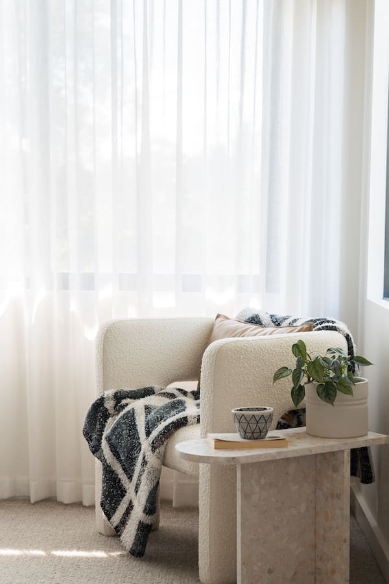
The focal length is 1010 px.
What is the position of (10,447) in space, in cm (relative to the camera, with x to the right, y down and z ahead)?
(-75, 63, 402)

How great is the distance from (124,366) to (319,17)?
5.04ft

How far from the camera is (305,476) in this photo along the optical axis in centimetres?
284

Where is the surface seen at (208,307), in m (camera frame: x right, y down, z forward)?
(0.05, 0.06, 3.98)

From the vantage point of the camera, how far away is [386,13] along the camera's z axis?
3.67 meters

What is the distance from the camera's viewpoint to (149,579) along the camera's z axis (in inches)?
119

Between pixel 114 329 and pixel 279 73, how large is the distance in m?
1.21

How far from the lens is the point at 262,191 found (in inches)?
156

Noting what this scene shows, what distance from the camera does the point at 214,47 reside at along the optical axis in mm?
3915

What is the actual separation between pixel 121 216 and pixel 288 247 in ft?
2.15

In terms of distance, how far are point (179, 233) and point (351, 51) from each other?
95cm

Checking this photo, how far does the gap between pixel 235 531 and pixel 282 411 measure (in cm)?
39

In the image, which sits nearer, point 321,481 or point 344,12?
point 321,481

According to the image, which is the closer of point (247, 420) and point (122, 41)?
point (247, 420)

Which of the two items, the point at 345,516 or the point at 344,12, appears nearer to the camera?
the point at 345,516

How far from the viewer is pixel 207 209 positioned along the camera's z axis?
3951 mm

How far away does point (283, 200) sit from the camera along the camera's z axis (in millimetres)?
3963

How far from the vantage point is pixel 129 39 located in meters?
3.91

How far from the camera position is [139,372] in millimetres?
3519

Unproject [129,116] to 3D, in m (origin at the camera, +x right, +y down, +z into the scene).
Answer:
(-0.25, -0.67, 3.93)

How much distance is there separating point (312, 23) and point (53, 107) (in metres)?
1.03
